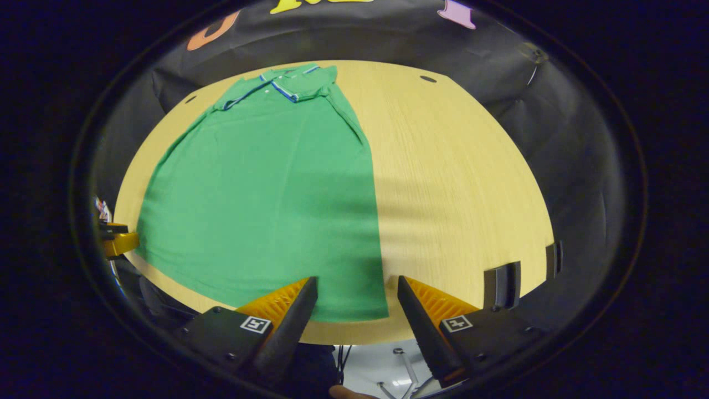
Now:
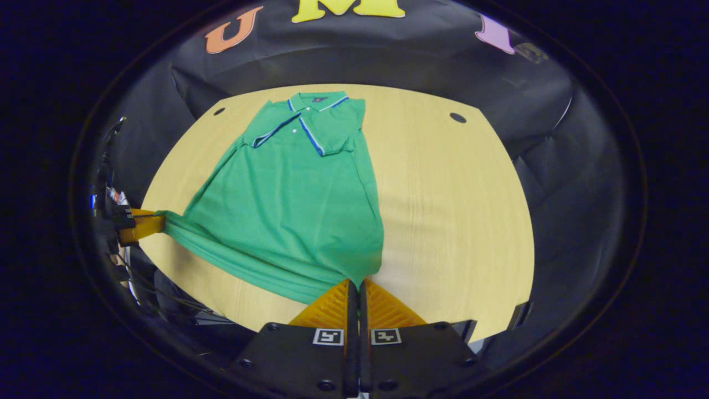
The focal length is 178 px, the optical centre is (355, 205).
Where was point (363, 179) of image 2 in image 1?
[341, 114]
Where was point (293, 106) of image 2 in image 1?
[265, 78]
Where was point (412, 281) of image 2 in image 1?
[426, 210]
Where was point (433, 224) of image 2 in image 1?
[430, 150]
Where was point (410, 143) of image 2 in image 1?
[386, 91]
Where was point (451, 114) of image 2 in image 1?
[421, 76]
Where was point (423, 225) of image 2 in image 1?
[419, 150]
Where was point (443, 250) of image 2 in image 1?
[451, 175]
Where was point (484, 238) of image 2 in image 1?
[488, 167]
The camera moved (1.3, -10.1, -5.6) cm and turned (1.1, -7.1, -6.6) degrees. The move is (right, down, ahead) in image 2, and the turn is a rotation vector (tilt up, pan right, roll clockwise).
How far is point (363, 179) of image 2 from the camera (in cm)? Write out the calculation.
In image 1: (341, 114)
Lens distortion: too large to triangulate
Estimated depth ≈ 29.2 cm
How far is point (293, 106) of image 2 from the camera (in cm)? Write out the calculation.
In image 1: (265, 78)
Lens distortion: too large to triangulate
Estimated depth ≈ 40.2 cm
